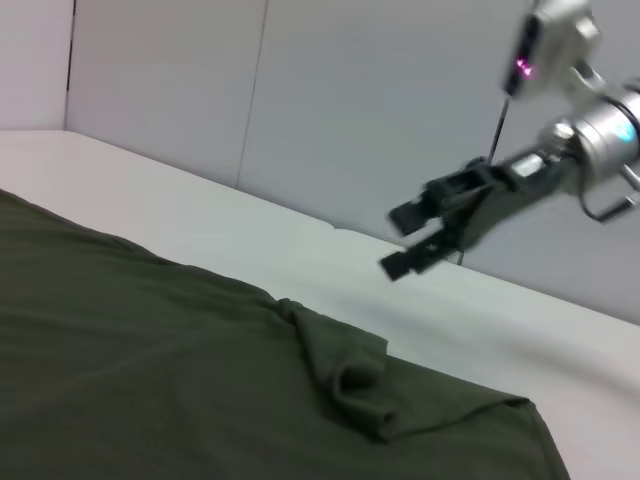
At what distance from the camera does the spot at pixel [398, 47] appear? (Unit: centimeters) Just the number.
83.9

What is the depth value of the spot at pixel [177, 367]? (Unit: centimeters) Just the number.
44.2

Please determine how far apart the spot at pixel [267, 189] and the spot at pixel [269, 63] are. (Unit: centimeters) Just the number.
19.4

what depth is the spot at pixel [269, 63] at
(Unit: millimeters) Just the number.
935

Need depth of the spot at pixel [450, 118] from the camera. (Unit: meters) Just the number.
0.823

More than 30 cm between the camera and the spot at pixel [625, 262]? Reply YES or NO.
YES.

